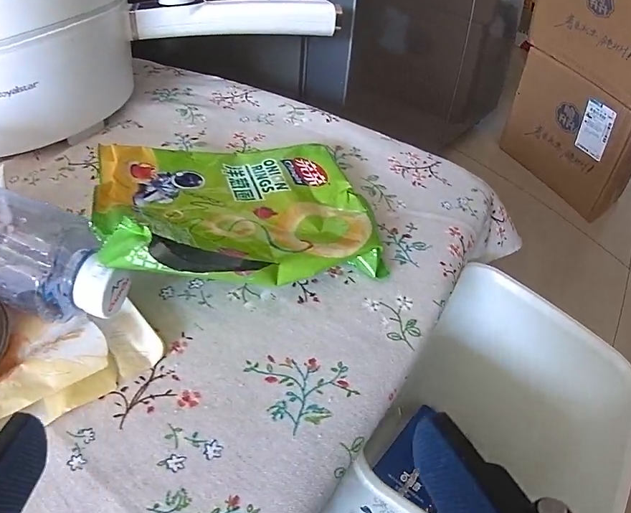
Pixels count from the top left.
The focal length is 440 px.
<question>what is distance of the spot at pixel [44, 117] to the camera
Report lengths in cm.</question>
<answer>30.9 cm</answer>
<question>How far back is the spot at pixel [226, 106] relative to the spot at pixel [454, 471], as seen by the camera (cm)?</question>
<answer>33.3 cm</answer>
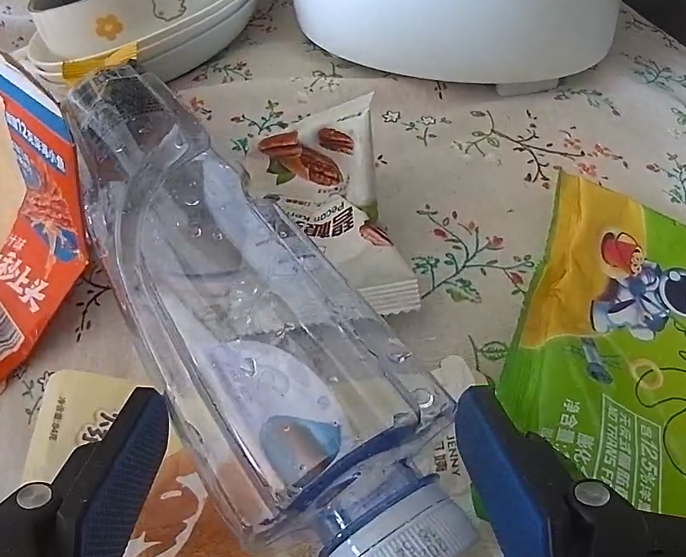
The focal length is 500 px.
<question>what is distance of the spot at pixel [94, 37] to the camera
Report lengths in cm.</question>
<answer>24.4 cm</answer>
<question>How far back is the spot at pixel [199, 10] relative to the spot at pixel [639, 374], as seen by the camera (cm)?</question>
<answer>12.2 cm</answer>
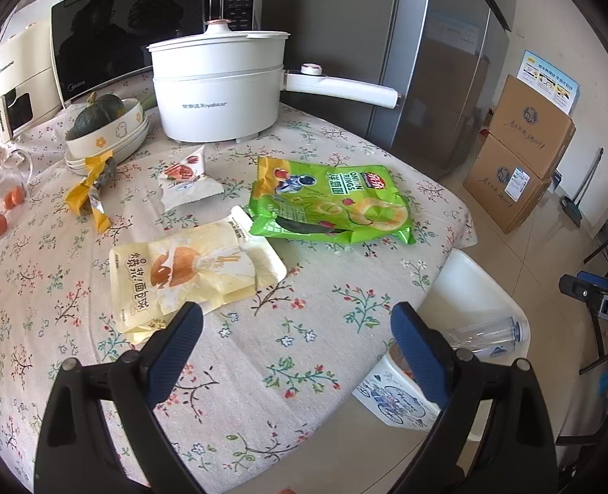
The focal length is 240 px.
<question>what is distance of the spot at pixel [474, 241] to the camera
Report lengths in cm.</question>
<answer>35.0 cm</answer>
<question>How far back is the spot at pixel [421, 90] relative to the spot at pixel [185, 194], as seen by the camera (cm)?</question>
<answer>15.6 cm</answer>
